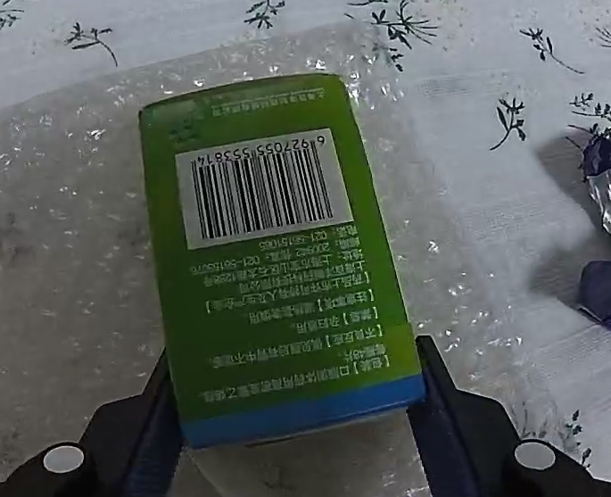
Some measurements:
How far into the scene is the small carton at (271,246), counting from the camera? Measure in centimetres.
approximately 10.6 cm

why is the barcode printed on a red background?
it isn't, the barcode is on a white background.

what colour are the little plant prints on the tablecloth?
they're dark green, nearly black.

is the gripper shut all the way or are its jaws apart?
its jaws are open, with one on either side of the box.

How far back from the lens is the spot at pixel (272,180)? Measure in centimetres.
approximately 11.1 cm

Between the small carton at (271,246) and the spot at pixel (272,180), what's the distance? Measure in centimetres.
approximately 1.4 cm

